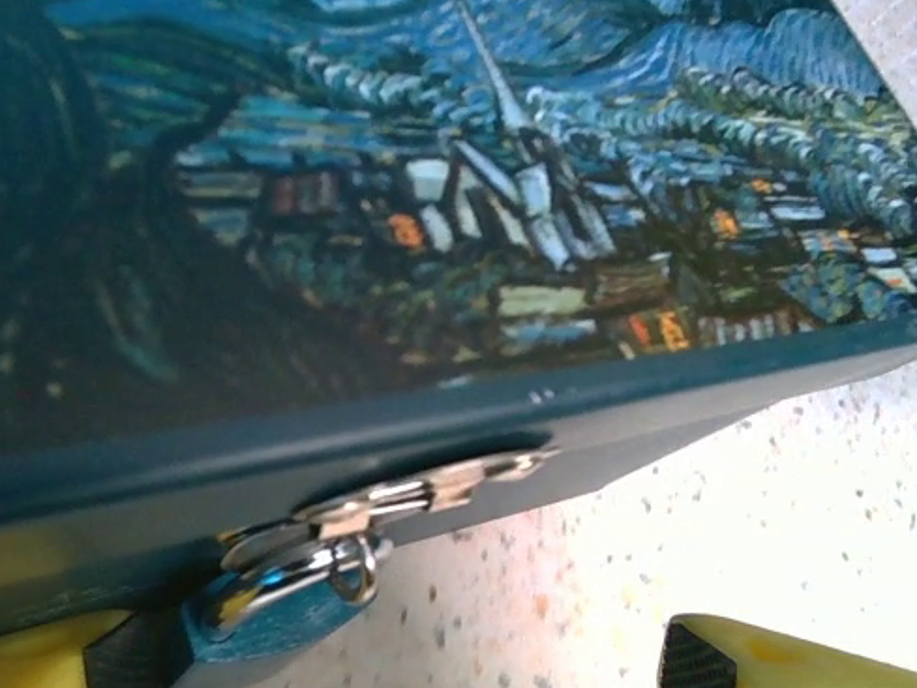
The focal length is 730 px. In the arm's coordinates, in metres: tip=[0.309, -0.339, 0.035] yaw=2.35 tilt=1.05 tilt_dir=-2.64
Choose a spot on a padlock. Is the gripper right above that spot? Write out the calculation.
Padlock: at (270, 613)
Going straight down, the gripper lands at: (339, 672)
Error right in the picture: about -0.019 m
Error up in the picture: about 0.002 m
Picture right, in the arm's axes = (cos(yaw), sin(yaw)) = (cos(2.35), sin(2.35)) = (-0.703, 0.711)
Picture up, in the arm's axes = (-sin(yaw), cos(yaw)) = (-0.711, -0.703)
Move = error right * picture right + error up * picture up = -0.019 * (-0.703, 0.711) + 0.002 * (-0.711, -0.703) = (0.012, -0.015) m
Goal = tip + move = (0.309, -0.339) + (0.012, -0.015) = (0.321, -0.354) m
Distance to move = sqrt(0.012^2 + (-0.015)^2) = 0.019 m
Lined up (within 0.02 m)? 0.019 < 0.02, so yes
